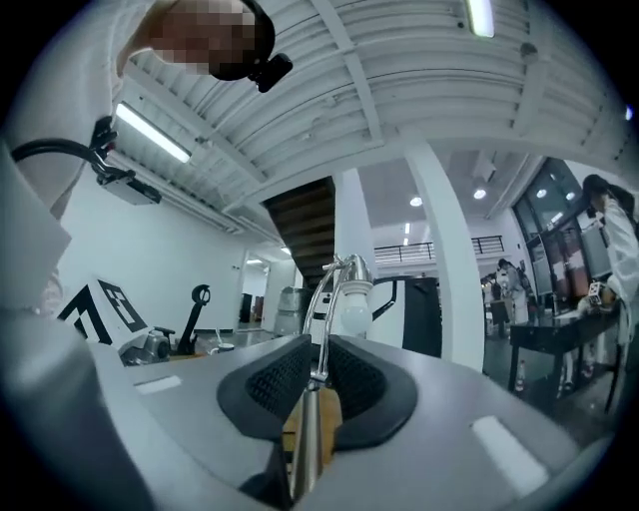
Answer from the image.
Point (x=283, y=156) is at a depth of 164 centimeters.
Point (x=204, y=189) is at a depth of 205 centimeters.
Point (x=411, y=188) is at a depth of 373 centimeters.
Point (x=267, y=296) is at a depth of 353 centimeters.
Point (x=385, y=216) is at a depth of 514 centimeters.
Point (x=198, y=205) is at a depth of 212 centimeters.
